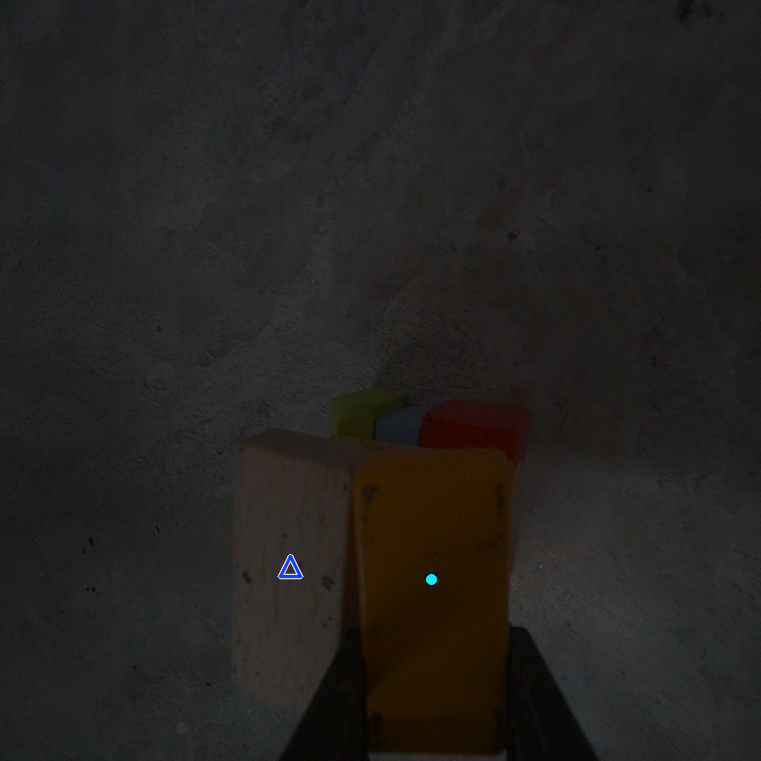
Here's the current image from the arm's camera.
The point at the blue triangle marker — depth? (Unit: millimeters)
93 mm
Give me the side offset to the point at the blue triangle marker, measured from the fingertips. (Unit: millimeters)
31 mm to the left
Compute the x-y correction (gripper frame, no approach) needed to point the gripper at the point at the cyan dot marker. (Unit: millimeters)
0 mm to the left, then 26 mm up
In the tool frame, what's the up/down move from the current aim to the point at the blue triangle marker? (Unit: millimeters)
17 mm up
